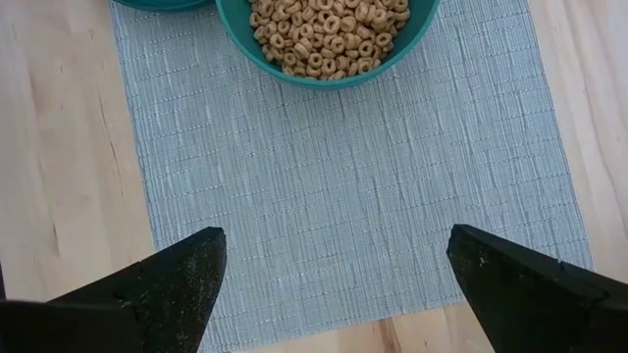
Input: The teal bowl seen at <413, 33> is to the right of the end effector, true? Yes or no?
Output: Yes
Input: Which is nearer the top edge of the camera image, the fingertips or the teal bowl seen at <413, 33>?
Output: The teal bowl seen at <413, 33>
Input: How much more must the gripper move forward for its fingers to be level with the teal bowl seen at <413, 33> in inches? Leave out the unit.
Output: 5.5
